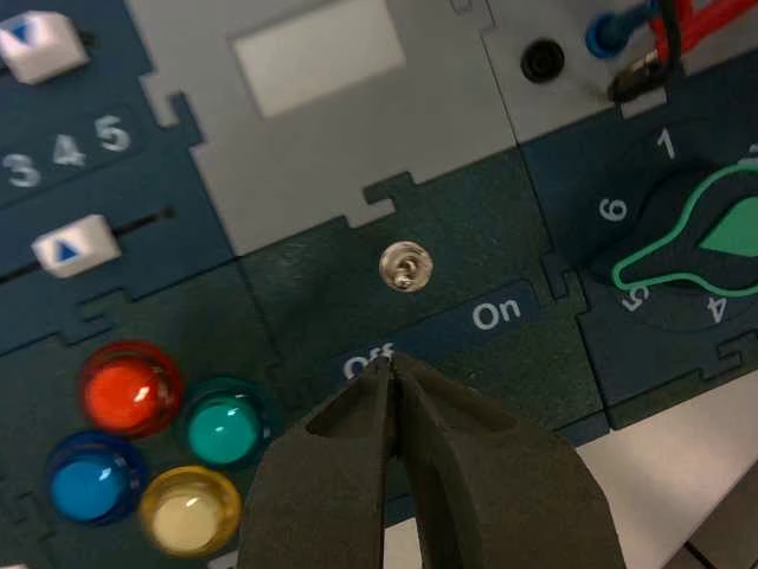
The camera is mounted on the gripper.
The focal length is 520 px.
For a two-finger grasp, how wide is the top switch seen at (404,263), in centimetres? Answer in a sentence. From the image, the width of the top switch seen at (404,263) is estimated at 1.8 centimetres.
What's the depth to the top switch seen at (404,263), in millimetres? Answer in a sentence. The top switch seen at (404,263) has a depth from the camera of 170 millimetres.
